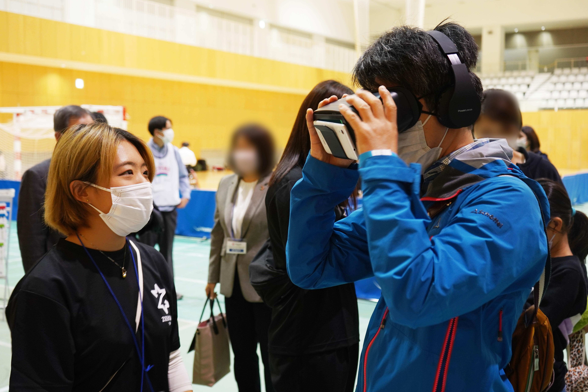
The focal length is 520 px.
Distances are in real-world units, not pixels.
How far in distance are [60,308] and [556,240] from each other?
1.95 meters

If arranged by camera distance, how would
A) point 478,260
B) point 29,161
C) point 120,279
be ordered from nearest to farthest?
point 478,260
point 120,279
point 29,161

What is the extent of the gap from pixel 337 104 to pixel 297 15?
23.6 metres

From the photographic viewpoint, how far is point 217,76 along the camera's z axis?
19332 millimetres

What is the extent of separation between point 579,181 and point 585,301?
1299 cm

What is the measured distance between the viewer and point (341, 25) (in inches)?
1019

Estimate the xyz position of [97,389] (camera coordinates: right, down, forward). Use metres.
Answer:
(-0.56, 0.55, 1.46)

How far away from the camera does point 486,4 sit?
25.2 m

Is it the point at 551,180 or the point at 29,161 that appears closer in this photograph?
the point at 551,180

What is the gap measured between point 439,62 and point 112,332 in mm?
1128

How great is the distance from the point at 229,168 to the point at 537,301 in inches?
91.7

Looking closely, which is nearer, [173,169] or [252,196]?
[252,196]

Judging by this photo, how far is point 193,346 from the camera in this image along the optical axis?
2.78 m

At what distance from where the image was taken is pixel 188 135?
21.0 metres

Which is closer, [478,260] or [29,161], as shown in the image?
[478,260]

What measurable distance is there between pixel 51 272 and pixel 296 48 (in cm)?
2287

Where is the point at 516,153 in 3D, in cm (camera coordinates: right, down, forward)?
(136, -26, 316)

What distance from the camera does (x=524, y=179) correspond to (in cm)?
106

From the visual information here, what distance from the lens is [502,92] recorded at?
2692 millimetres

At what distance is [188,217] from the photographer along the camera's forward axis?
32.4ft

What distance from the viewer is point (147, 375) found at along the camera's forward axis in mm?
1566

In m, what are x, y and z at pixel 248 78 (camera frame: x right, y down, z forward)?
(-1.79, -4.63, 20.26)

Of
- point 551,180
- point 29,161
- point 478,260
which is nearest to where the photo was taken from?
point 478,260
